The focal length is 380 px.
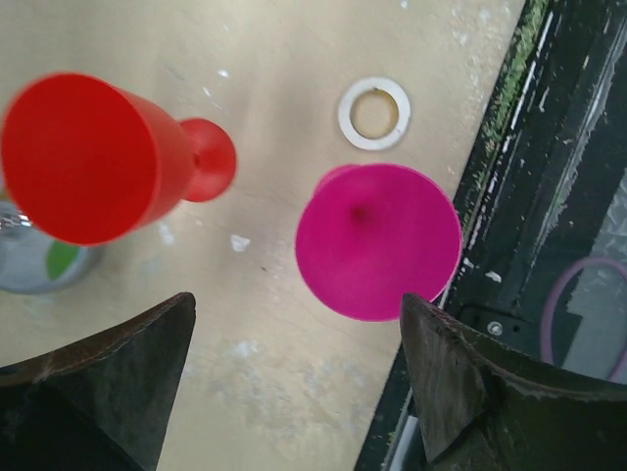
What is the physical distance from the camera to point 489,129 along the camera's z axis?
1.114ft

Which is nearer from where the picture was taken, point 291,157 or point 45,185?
point 45,185

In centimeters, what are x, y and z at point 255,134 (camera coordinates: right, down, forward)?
(-5.7, -9.4, 34.3)

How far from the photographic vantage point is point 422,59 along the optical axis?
0.33 metres

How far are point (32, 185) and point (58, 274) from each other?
0.19m

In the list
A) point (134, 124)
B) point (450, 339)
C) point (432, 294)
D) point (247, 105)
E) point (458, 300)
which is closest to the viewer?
point (450, 339)

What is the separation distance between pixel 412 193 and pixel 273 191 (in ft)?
0.56

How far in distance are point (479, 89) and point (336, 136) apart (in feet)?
0.43

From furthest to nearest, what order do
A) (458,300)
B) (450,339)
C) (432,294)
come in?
(458,300) > (432,294) > (450,339)

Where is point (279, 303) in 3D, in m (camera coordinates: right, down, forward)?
(-0.038, 0.064, 0.375)

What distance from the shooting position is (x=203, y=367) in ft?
1.28

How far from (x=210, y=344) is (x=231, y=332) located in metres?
0.03

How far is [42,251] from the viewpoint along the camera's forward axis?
1.149ft

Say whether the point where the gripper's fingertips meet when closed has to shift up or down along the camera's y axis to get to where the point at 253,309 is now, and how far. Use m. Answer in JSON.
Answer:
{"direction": "down", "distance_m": 0.045}

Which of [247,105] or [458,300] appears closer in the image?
[247,105]

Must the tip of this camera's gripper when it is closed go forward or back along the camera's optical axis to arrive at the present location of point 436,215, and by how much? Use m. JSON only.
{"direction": "forward", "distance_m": 0.057}

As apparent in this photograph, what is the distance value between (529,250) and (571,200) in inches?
2.26

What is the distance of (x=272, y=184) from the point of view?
1.156 feet

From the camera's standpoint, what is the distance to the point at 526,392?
0.203ft

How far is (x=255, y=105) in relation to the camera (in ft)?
1.11

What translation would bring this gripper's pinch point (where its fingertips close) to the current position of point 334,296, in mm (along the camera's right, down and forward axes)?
(17, 7, 60)

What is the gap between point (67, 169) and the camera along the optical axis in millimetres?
216

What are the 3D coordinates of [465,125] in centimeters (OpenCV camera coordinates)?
(13.2, -10.2, 33.9)

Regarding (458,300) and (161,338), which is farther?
(458,300)

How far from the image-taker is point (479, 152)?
1.127 feet

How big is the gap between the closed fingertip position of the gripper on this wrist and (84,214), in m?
0.14
